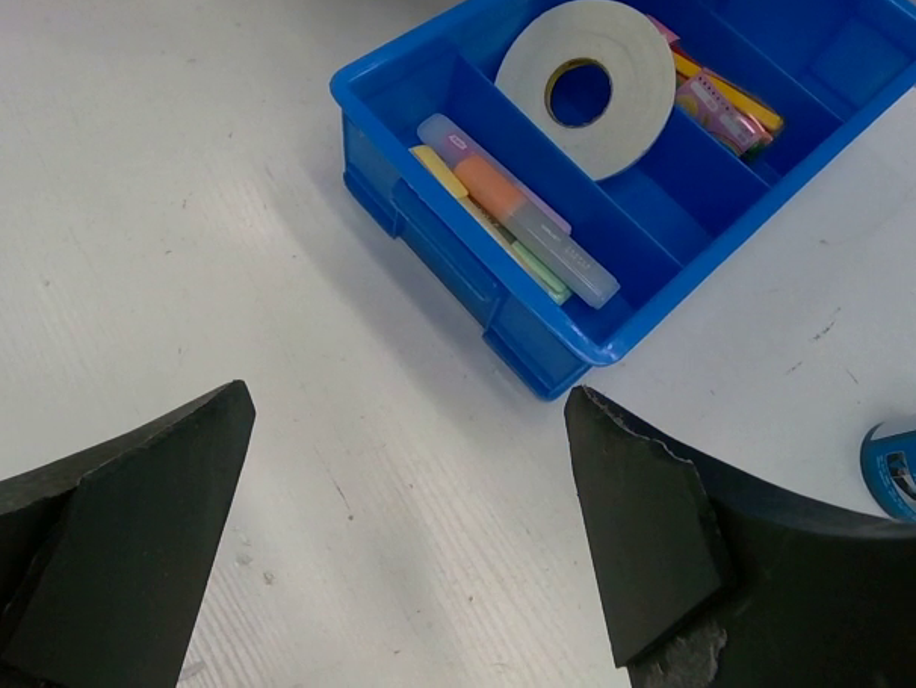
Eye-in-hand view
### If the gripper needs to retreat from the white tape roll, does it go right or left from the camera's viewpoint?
Left.

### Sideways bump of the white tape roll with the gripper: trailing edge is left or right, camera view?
Left.

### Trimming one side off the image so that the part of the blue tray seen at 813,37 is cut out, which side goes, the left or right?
Right.

